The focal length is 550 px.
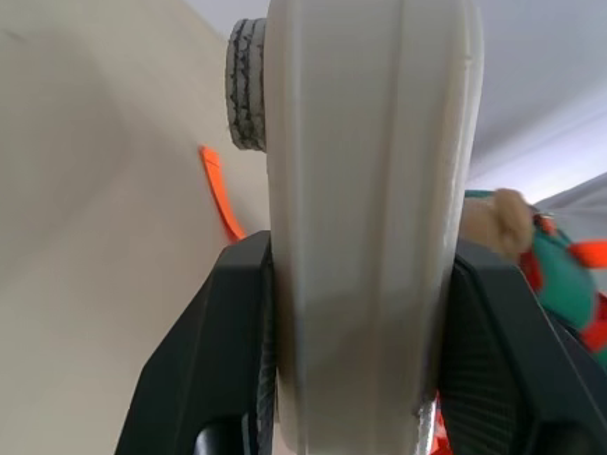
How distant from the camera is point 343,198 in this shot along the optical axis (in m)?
0.070

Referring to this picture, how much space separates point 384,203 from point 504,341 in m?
0.021

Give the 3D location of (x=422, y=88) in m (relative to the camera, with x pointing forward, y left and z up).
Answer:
(0.066, -0.014, 0.017)

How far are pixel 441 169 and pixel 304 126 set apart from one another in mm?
18

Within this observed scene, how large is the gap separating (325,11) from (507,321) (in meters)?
0.043

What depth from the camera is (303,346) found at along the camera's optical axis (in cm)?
7.9

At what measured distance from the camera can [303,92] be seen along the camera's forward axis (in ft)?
0.224

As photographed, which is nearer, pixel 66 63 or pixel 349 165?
pixel 349 165

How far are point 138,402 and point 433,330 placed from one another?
0.130ft

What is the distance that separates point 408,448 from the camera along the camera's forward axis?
8.7cm

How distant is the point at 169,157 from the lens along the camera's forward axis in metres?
0.345

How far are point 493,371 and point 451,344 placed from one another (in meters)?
0.013

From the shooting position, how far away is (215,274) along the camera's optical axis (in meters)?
0.075

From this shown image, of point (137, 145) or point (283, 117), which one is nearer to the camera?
point (283, 117)

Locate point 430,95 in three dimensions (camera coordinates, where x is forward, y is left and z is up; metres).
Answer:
(0.066, -0.015, 0.016)

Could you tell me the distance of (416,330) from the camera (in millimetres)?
76

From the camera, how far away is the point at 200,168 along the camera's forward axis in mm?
374

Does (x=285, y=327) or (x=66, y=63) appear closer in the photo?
(x=285, y=327)

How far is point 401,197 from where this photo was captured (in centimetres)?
6.9

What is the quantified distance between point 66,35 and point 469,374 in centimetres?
30.6

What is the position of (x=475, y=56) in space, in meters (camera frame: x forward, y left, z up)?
(0.066, -0.021, 0.021)
